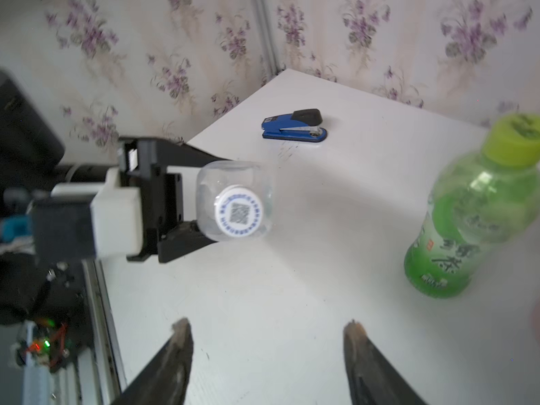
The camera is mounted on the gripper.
Direction check: does moving the white cap near (239,207) to the green bottle mean going left or right in the image?
(a) right
(b) left
a
If the robot picked up the yellow-green cap near (522,135), which horizontal direction would it need to carry it to reach the white cap near (239,207)?
(a) right
(b) left
b
To get to the yellow-green cap near (522,135), does the white cap near (239,207) need to travel up or down in the frame?
(a) down
(b) up
b
